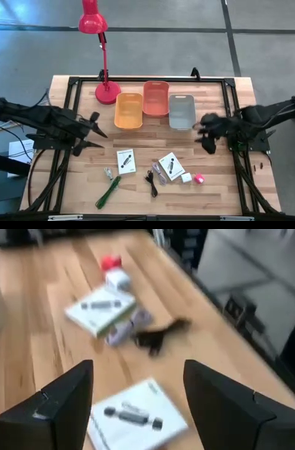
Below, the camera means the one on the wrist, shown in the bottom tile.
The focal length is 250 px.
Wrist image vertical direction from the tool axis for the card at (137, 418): Down.
